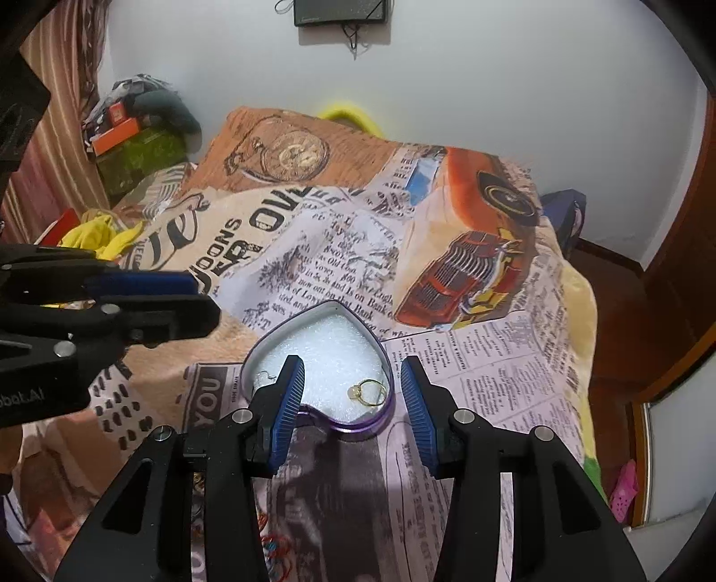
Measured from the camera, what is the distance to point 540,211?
0.426m

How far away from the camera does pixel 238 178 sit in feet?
1.395

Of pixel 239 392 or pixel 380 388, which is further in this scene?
pixel 239 392

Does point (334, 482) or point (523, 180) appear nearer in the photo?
point (334, 482)

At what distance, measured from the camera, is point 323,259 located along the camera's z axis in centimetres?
25.8

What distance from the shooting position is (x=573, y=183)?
3.177ft

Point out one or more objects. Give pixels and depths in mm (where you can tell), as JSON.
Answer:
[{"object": "heart-shaped purple tin", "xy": [345, 428], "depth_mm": 147}, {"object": "gold ring", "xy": [369, 392]}, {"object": "thin hook earring", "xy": [264, 376], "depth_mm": 175}, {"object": "blanket", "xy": [313, 251], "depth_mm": 258}]

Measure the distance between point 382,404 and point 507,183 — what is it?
0.530m

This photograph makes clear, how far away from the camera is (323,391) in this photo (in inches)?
6.54

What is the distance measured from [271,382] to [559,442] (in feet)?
0.539

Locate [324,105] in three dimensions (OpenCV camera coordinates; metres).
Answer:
(-0.115, -0.894, 1.071)

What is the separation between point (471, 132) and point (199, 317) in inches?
51.95

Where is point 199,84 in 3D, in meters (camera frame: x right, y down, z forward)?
(-0.822, -1.163, 1.017)

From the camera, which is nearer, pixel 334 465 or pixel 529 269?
pixel 334 465

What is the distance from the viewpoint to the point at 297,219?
0.886 ft

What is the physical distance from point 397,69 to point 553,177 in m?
0.899

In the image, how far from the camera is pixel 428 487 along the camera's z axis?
134mm

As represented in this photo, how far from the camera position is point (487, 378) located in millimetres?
186
